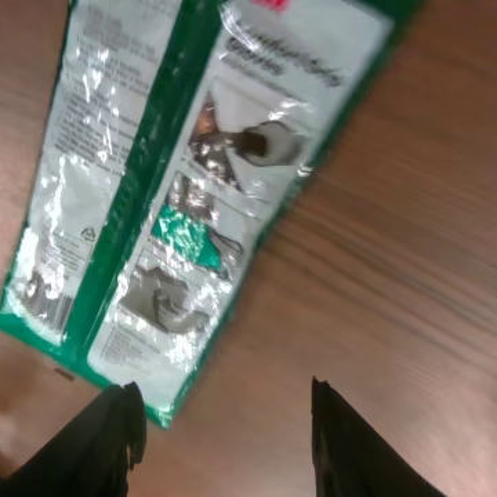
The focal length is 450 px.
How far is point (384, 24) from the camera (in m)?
0.18
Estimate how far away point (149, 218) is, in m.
0.23
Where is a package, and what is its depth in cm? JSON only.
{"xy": [209, 89], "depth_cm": 20.1}
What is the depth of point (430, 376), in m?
0.23
